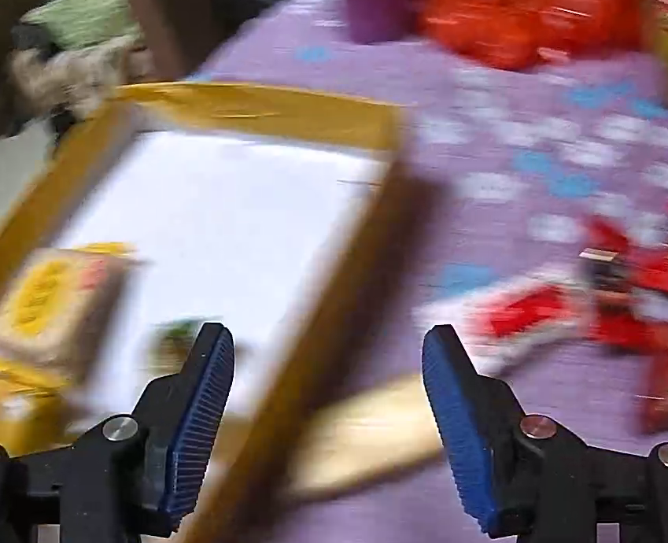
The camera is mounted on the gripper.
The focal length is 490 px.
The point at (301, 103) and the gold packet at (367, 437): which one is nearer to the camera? The gold packet at (367, 437)
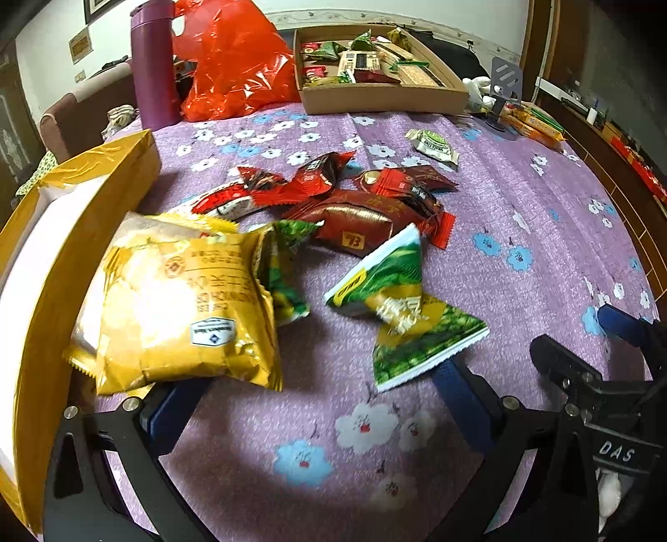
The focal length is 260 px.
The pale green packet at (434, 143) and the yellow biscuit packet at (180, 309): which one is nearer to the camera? The yellow biscuit packet
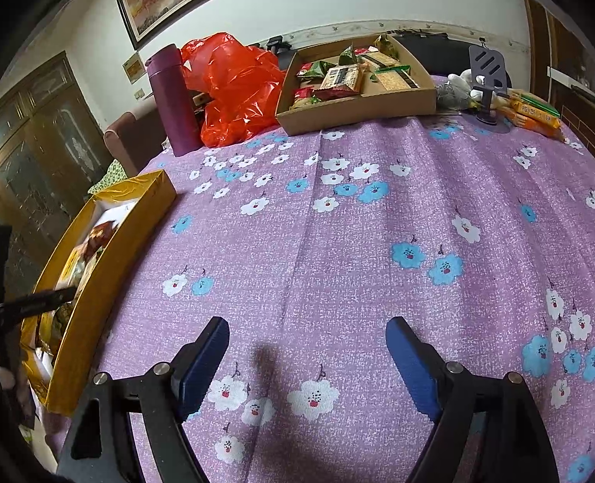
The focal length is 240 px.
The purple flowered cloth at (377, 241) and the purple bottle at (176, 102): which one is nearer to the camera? The purple flowered cloth
